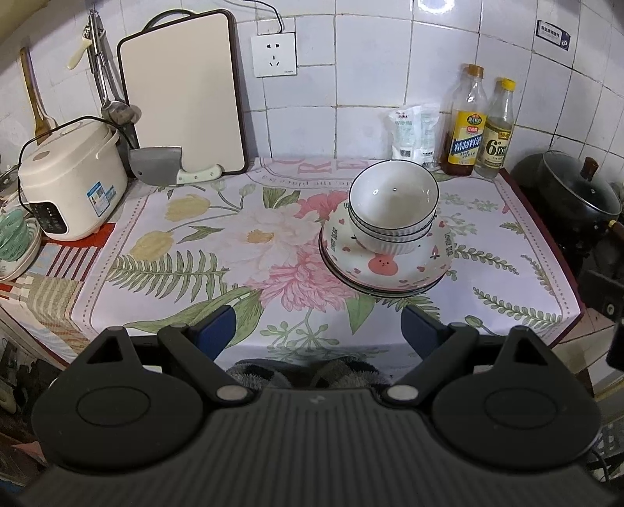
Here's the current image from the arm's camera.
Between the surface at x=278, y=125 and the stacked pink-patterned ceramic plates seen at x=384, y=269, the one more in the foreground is the stacked pink-patterned ceramic plates seen at x=384, y=269.
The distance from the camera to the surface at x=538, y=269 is 42.3 centimeters.
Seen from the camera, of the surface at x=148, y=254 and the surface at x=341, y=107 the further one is the surface at x=341, y=107.
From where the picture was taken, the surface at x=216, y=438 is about 4.5 centimeters away.
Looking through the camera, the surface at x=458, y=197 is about 56.7 centimeters away.
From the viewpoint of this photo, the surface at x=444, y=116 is 58.3 centimeters away.
